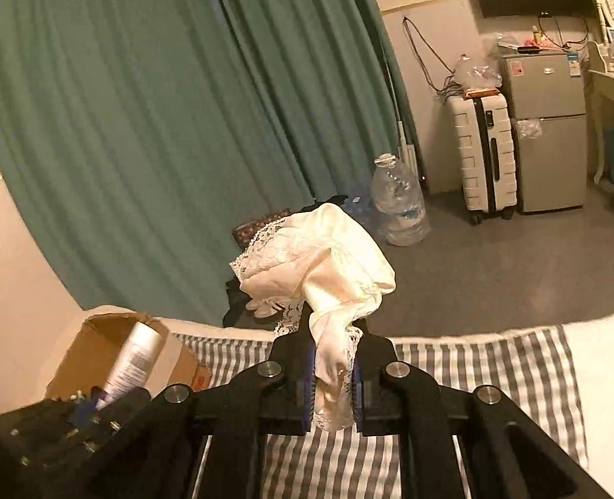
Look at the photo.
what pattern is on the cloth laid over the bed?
It has a dark and white checked pattern.
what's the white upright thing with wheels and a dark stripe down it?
a suitcase
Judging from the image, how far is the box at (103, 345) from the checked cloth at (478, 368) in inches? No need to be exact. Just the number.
24
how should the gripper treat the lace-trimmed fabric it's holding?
Hold it gently and keep the lace from snagging on the jaws.
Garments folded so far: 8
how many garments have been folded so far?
8 garments
